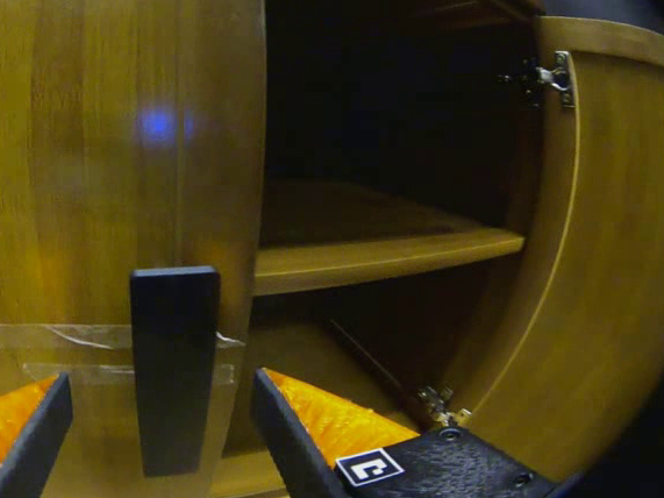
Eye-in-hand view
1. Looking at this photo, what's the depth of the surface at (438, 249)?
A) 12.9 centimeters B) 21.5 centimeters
B
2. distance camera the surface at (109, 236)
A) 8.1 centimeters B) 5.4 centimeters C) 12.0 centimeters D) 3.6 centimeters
C
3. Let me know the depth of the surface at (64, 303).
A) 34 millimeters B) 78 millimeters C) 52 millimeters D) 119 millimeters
D
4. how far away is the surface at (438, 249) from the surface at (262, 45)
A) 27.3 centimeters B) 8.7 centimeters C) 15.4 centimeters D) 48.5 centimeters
C
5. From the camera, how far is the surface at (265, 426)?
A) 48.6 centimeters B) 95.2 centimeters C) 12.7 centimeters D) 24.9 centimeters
C
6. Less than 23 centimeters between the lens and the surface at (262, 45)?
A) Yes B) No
A
